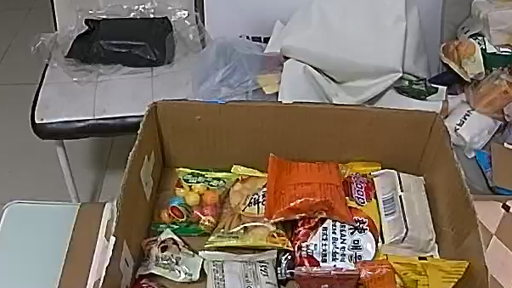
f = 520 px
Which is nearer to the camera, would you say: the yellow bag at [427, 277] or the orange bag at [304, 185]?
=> Looks like the yellow bag.
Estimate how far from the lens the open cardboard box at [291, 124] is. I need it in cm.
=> Close to 58 cm.
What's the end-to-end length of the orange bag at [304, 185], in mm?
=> It's about 82 mm long.
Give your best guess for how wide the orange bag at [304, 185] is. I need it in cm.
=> 6 cm, roughly.
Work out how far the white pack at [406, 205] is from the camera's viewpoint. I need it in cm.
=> About 52 cm from the camera.
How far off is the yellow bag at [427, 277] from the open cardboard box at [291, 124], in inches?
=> About 9 in, straight-line.
